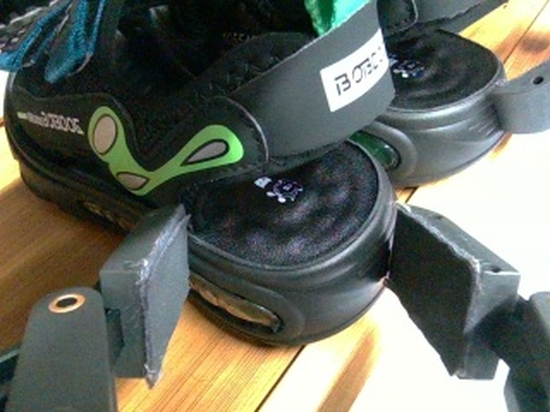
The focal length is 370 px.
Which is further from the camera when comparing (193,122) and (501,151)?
(501,151)

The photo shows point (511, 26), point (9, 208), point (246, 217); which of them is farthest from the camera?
point (511, 26)

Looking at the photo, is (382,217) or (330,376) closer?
(382,217)

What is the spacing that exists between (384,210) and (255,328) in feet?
0.170

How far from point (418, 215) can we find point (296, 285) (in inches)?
1.27

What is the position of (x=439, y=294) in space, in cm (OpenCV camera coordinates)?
(3.3, 1.8, 7.8)

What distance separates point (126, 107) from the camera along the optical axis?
0.097 meters

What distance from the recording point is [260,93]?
7.7 cm

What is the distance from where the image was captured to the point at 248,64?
77mm

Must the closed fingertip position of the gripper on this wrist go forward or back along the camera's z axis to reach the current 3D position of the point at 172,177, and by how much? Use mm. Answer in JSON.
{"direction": "back", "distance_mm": 20}

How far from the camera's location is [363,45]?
79mm

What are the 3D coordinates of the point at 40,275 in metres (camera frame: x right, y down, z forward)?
(-0.089, 0.026, 0.136)

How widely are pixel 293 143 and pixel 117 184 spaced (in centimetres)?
6.8

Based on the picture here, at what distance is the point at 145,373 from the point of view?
0.070 meters

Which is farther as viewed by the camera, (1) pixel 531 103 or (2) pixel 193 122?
(1) pixel 531 103

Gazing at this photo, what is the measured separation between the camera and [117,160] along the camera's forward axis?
105mm

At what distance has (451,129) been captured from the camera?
0.129 m

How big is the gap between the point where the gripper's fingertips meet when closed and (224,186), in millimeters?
24

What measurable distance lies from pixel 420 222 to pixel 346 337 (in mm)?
54

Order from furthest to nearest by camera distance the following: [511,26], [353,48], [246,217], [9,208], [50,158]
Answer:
[511,26] > [9,208] > [50,158] > [246,217] > [353,48]

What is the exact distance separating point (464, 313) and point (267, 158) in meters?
0.050

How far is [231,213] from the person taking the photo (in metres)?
0.106

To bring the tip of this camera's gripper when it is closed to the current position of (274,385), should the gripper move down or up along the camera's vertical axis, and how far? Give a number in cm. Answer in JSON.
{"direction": "down", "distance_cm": 4.6}

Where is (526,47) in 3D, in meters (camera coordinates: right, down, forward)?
(0.132, -0.084, 0.201)

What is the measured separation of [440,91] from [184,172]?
0.095 meters

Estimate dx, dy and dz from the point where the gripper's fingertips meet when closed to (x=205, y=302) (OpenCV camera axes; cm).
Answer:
(-2.7, 2.3, 0.4)

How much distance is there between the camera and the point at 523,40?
0.674ft
